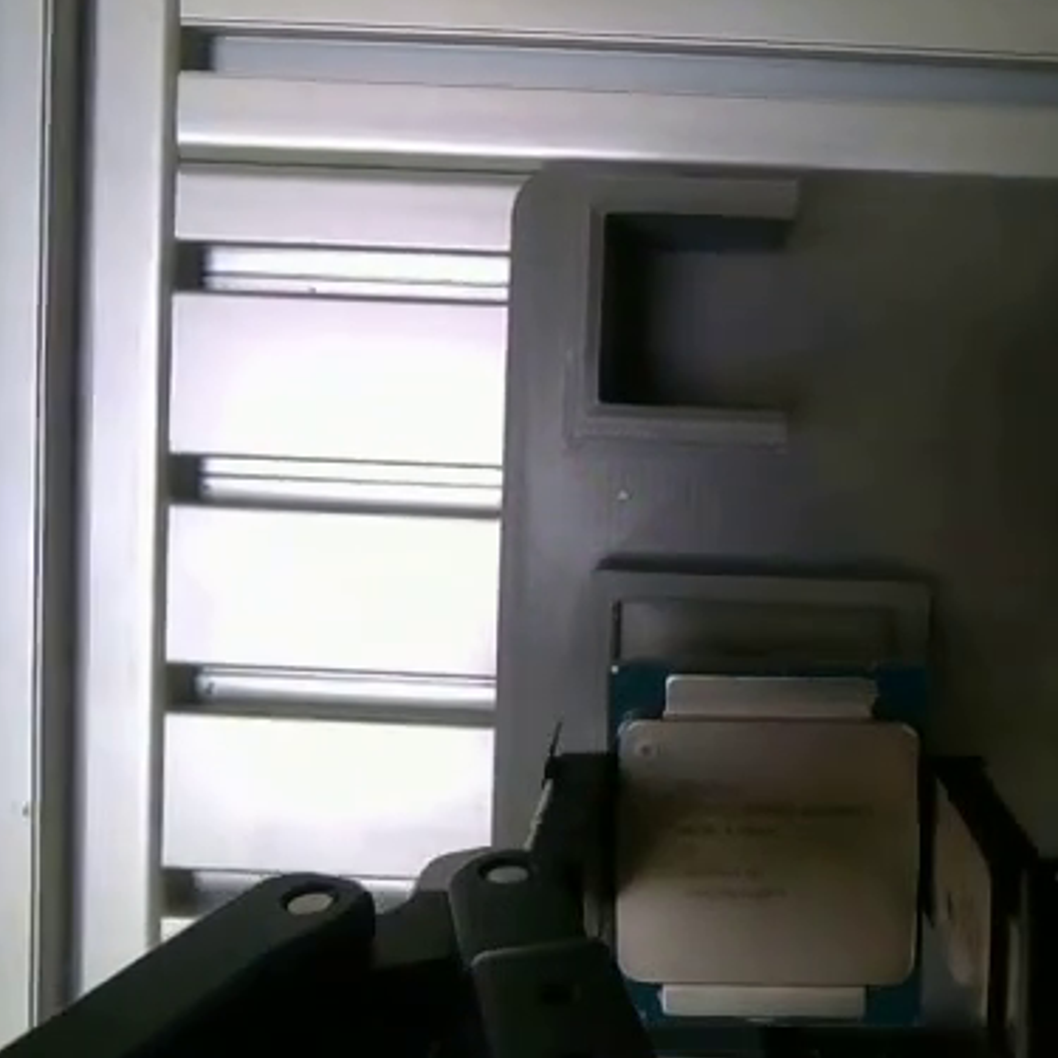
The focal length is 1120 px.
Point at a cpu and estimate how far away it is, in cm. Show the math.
Location: (771, 833)
Edge pixels: (767, 1015), (771, 674)
Span in the image = sqrt((771 - 767)^2 + (1015 - 674)^2) = 341 px
True span ≈ 4.8 cm
Distance = focal length * true span / span in the image = 1120 * 4.8 / 341 = 15.8 cm
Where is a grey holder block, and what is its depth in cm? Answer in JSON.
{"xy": [1017, 469], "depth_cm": 20.0}
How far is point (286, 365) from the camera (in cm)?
20.6
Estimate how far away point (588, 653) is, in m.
0.200
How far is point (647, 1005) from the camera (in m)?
0.158
